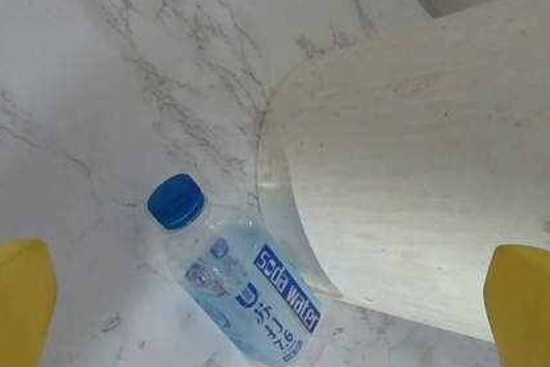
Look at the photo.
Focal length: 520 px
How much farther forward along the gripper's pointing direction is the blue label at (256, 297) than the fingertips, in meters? 0.149m
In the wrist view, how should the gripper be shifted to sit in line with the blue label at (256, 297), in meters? left by 0.009m and down by 0.184m
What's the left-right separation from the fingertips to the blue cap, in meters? left by 0.056m
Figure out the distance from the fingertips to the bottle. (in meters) 0.226m
